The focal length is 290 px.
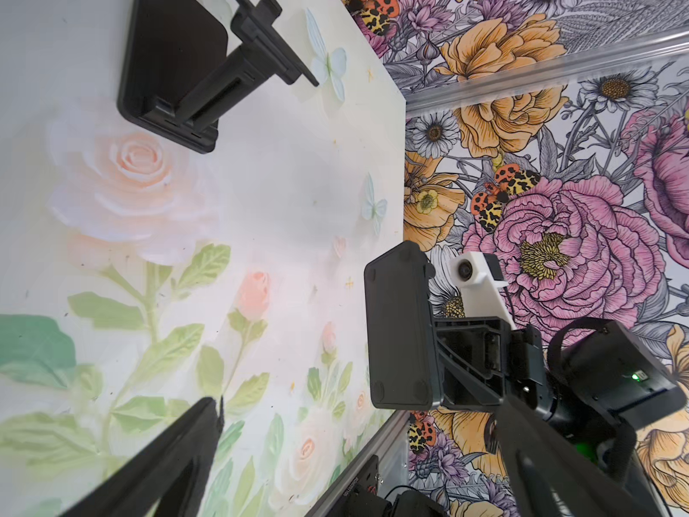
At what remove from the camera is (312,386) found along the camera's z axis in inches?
16.12

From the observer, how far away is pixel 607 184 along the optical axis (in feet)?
1.824

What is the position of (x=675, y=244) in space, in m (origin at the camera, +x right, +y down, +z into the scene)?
(0.618, -0.025, 0.503)

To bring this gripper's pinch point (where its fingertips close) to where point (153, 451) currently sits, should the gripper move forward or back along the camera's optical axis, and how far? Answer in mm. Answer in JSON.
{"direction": "back", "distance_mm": 20}

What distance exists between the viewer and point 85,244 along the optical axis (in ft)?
0.662

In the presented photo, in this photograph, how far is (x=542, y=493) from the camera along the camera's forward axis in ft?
0.263

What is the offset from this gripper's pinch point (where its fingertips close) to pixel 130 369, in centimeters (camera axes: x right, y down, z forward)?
(-16.2, 2.8, 12.8)

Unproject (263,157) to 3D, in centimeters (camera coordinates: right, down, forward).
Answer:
(-8.9, -10.6, 32.8)

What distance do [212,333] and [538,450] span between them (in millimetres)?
268

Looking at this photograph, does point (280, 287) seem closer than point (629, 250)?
Yes

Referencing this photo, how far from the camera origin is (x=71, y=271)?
0.643ft

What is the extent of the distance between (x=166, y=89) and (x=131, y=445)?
253 millimetres

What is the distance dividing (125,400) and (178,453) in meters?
0.193

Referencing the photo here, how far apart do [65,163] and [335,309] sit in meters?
0.335

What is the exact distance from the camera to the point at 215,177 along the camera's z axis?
0.920ft

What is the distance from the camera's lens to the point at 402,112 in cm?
70.7

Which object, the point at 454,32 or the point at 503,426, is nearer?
the point at 503,426

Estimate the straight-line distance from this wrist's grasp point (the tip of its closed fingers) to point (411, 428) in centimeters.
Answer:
79.5

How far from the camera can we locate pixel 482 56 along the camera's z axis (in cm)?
58.6

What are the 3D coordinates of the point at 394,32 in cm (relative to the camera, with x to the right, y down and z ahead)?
(9.8, -40.9, 54.2)

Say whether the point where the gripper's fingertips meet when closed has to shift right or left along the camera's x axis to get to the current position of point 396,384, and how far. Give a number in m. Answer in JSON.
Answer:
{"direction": "right", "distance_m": 0.032}

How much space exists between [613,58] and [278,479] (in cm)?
89.8

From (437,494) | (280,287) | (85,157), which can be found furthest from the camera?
(437,494)

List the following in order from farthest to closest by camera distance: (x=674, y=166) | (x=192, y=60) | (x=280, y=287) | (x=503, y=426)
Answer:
(x=674, y=166) > (x=280, y=287) > (x=192, y=60) > (x=503, y=426)

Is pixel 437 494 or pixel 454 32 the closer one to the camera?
pixel 454 32

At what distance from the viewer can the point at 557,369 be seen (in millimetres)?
260

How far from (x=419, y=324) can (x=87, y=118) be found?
0.258 metres
